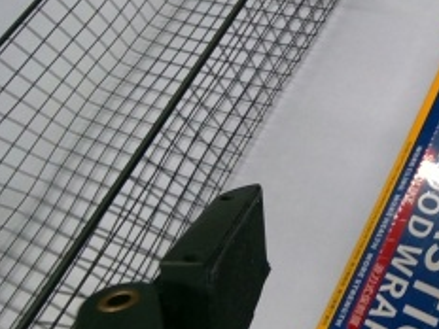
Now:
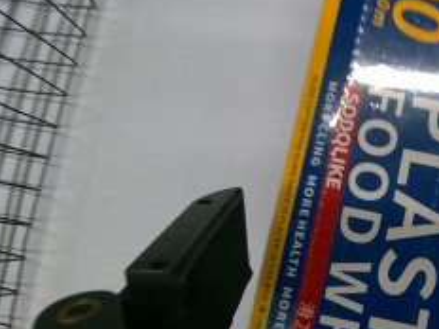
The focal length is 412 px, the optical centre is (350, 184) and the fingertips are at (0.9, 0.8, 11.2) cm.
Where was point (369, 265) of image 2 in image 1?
[421, 250]
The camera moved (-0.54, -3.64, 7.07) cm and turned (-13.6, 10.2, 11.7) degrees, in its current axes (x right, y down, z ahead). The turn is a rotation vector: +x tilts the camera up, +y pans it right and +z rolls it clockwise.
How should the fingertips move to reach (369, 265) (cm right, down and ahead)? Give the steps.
In image 1: (421, 250)
Lens distortion: small
Without the rotation = (421, 250) rotated by (13.6, -10.2, -11.7) degrees = (349, 144)
Disparity in y = 144 - 265 = -121 px
Pixels from centre = 144 - 184 = -40 px
Depth = (focal length * move down - pixels from centre * move ahead) / disparity = (412 * (-3.64) - (-40) * 7.07) / (-121) = (-1499.68 - (-282.8)) / (-121) = -1216.88 / (-121) = 10.1 cm
Right of the camera = (x - centre x) * depth / focal length = (369 - 350) * 10.1 / 412 = 0.5 cm
Down from the camera = (y - centre y) * depth / focal length = (265 - 184) * 10.1 / 412 = 2.0 cm
Offset = (right, down, depth) - fingertips = (0.5, 2.0, 10.1) - (0.9, 0.8, 11.2) = (-0.4, 1.2, -1.1) cm
Between the fingers? yes
